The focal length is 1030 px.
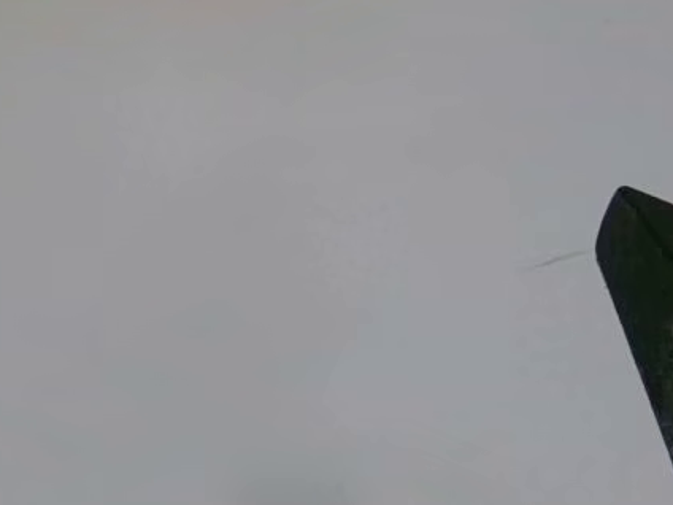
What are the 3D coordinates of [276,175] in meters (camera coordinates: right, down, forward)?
(-0.018, -0.022, 0.295)

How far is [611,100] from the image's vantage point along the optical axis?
0.346m

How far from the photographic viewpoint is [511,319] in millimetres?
267

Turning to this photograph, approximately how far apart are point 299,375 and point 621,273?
128 millimetres

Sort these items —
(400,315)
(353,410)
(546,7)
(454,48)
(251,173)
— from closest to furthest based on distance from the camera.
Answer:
(353,410), (400,315), (251,173), (454,48), (546,7)

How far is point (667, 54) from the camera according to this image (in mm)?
372

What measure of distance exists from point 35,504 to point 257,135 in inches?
5.49

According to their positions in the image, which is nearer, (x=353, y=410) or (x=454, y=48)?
(x=353, y=410)

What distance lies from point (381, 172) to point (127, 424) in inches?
4.52

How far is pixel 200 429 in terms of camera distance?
227 mm

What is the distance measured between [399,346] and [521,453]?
37 millimetres

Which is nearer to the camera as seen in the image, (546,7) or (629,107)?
(629,107)

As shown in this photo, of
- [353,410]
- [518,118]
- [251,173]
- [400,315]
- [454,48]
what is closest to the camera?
[353,410]

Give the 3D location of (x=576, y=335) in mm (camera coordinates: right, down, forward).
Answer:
(56, 20, 267)

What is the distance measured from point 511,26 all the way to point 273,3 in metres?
0.081

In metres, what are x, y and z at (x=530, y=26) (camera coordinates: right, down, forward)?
(0.063, -0.077, 0.374)

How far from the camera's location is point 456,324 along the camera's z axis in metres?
0.263

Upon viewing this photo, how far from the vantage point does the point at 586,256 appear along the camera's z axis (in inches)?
11.36

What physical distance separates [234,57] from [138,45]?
32 mm

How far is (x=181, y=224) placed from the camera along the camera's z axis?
0.274 meters

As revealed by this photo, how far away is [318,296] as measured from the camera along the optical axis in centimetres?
26.3

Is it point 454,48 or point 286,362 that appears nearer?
point 286,362

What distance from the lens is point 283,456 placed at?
0.739 ft
